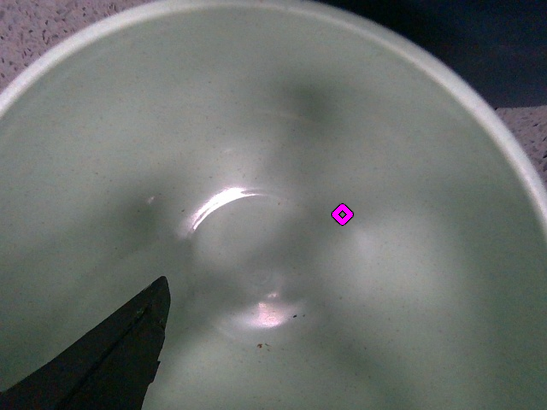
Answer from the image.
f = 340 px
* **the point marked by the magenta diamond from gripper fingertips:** 1.2 inches
